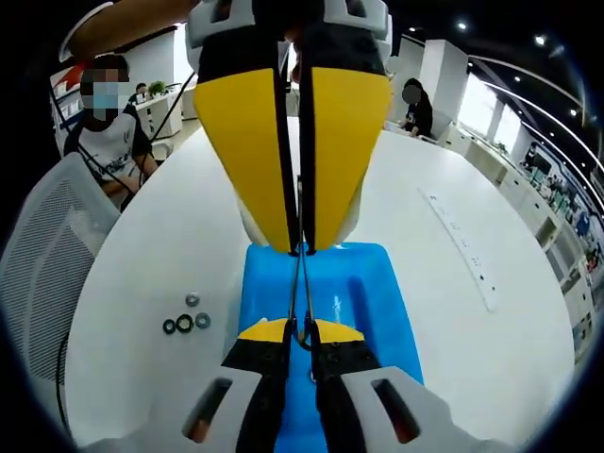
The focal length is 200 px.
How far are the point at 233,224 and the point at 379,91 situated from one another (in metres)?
0.236

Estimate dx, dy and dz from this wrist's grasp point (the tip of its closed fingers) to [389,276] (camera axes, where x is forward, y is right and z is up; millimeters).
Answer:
(27, 66, 23)

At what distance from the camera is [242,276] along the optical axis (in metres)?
0.195

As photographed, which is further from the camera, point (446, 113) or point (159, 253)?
point (446, 113)

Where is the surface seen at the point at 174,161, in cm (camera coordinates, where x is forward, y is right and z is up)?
(36.2, -29.3, 15.5)

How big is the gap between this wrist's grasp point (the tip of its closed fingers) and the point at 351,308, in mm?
69

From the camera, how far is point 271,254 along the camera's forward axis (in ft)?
0.534

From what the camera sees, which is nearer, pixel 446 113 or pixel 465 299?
pixel 465 299

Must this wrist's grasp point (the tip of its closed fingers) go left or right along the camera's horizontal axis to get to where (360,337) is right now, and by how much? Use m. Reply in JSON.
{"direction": "right", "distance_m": 0.022}

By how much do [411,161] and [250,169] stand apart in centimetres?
56.9

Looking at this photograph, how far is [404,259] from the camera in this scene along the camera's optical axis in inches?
9.16

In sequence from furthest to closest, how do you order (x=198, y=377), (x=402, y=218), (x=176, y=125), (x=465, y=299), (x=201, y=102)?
(x=176, y=125) > (x=402, y=218) > (x=465, y=299) > (x=198, y=377) > (x=201, y=102)

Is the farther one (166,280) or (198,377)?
(166,280)

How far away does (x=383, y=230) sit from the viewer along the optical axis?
266mm

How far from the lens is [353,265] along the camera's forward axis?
186 mm

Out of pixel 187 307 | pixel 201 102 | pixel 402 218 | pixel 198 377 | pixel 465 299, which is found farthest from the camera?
pixel 402 218

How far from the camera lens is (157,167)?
65.3 cm

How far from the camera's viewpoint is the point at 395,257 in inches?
9.20

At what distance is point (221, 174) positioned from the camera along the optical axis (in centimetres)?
32.9

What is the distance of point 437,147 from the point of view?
70.3 cm

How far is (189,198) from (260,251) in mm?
198

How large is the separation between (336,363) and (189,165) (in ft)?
1.388

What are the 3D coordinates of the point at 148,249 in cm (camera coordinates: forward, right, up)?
(19.8, -20.0, -2.4)

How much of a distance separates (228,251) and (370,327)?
0.169m

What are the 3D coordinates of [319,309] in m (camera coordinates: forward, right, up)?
(0.176, 0.014, -0.073)

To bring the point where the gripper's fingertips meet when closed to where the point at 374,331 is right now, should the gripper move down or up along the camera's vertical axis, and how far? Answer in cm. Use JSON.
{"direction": "down", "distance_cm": 3.0}

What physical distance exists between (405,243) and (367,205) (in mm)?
86
